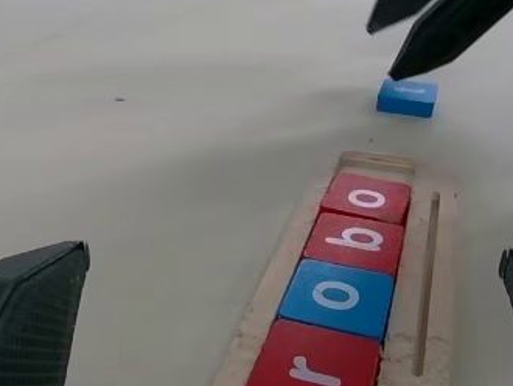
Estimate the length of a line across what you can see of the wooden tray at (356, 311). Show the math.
Real size ≈ 6.8 cm
Edges: (260, 284), (451, 338)
Size in pixels = √((451 − 260)² + (338 − 284)²) = 198 px
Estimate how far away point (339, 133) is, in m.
0.36
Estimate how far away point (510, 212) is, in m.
0.28
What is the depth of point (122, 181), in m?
0.31
